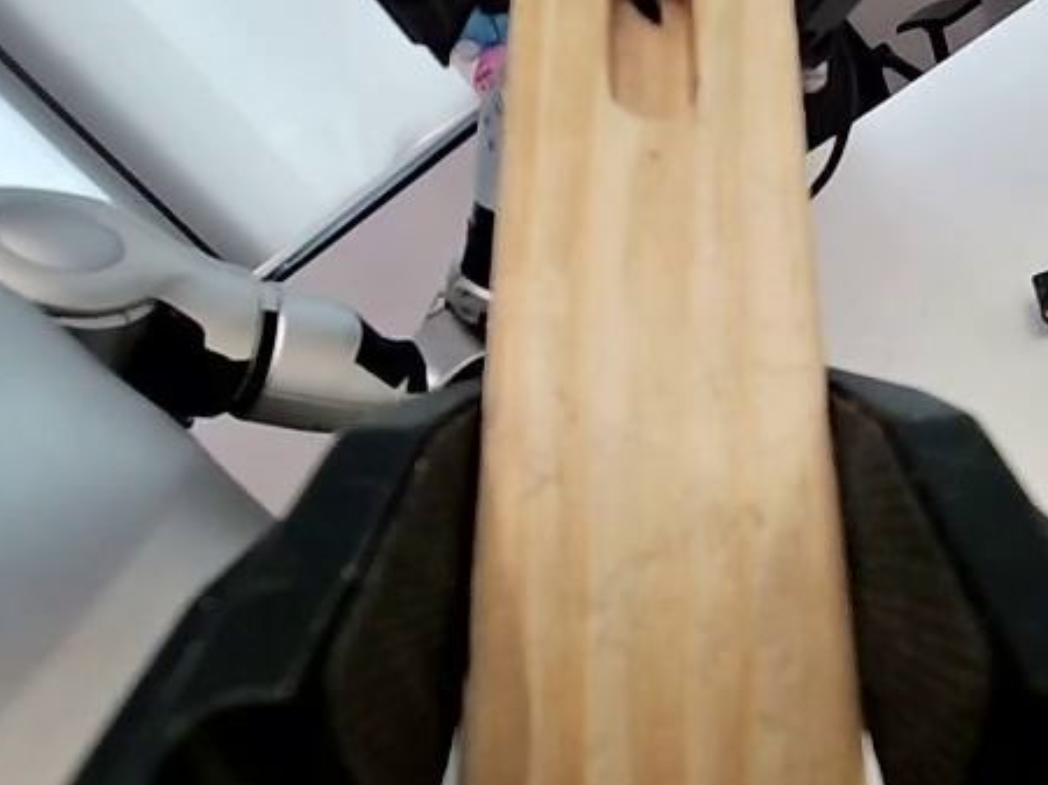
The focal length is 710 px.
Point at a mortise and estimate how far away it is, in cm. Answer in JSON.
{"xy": [653, 26], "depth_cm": 9.6}
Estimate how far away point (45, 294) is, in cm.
27.2
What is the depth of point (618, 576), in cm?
7.4
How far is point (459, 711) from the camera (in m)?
0.075
